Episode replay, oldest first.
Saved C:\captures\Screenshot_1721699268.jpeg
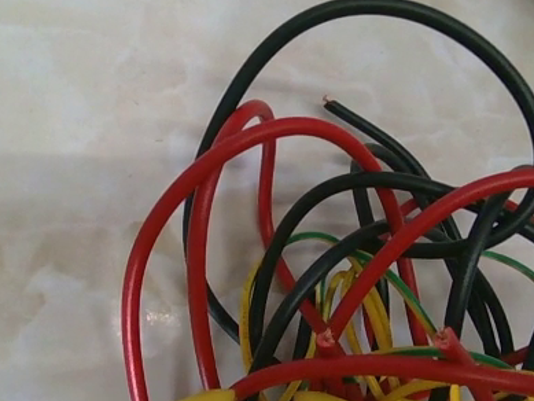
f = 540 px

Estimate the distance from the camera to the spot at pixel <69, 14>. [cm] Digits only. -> 12.3
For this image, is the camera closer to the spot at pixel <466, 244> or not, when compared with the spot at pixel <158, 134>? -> Yes
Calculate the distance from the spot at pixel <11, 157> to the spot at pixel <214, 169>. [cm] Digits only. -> 4.8
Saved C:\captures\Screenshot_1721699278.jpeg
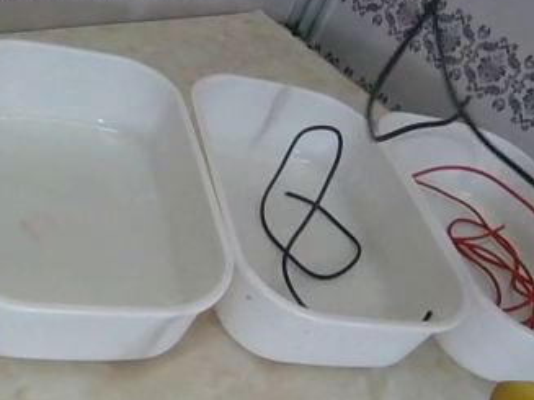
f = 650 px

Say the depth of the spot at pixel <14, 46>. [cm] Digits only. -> 44.0
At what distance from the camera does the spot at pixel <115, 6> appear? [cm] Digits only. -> 64.2
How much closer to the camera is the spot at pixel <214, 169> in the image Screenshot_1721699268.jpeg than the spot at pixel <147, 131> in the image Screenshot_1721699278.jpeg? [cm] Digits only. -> 40.5
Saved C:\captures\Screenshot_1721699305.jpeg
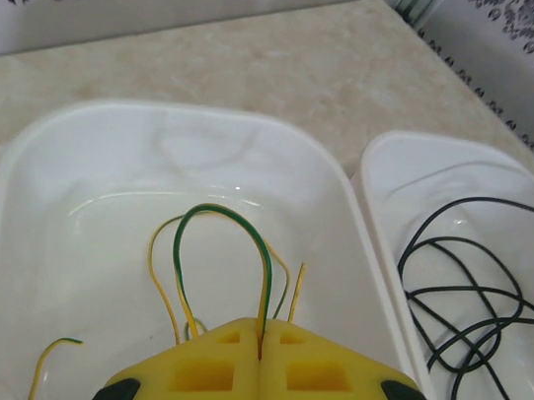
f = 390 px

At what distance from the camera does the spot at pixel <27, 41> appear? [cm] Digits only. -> 25.1
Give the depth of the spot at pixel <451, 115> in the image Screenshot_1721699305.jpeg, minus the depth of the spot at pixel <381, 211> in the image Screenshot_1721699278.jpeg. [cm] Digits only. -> -11.2
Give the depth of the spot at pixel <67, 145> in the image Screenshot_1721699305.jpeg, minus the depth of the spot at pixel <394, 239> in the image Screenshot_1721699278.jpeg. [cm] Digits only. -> -32.4
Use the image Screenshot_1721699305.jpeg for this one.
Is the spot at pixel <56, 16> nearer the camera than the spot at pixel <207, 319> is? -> No
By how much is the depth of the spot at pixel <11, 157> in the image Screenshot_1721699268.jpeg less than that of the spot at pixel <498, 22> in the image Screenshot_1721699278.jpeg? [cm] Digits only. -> 61.6
